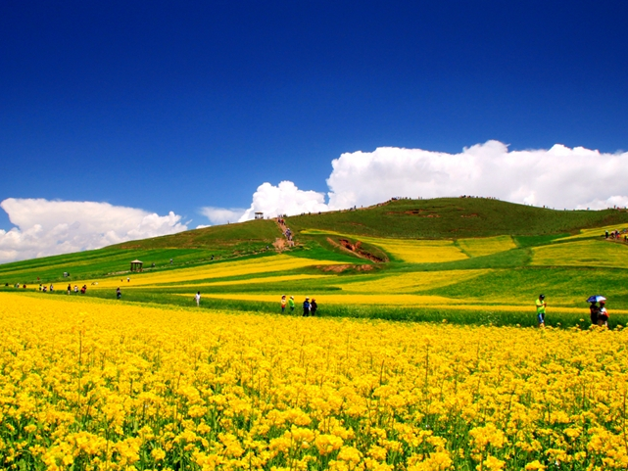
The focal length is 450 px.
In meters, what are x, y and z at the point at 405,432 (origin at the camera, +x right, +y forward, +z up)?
(1.08, 5.78, -2.40)

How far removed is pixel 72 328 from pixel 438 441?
777 cm

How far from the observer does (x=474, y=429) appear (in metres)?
5.66

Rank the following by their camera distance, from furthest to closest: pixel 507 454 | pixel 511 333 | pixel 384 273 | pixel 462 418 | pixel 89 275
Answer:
pixel 89 275 > pixel 384 273 > pixel 511 333 > pixel 462 418 > pixel 507 454

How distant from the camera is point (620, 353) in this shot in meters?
13.9

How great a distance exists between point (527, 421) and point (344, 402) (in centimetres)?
249

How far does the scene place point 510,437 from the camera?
23.4 feet

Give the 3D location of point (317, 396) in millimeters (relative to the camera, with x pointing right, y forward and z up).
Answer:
(27, 6221, -2155)

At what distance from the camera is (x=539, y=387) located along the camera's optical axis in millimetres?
8593

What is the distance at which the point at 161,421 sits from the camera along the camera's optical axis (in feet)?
20.8

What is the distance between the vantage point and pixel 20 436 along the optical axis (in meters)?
5.60

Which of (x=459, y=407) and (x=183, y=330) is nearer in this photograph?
(x=459, y=407)

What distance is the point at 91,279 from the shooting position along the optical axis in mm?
68181

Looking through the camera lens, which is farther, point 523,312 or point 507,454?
point 523,312

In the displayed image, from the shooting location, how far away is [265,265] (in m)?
66.5

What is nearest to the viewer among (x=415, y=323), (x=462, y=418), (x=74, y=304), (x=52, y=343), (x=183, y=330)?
(x=462, y=418)

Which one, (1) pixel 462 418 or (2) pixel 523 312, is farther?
(2) pixel 523 312

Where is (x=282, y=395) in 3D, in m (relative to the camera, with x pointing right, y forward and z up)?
(-0.46, 6.45, -2.24)

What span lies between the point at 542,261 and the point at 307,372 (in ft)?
161

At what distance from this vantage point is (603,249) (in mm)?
54229

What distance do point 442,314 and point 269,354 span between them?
1749 centimetres

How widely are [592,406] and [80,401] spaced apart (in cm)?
870

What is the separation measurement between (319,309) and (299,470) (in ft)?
85.5
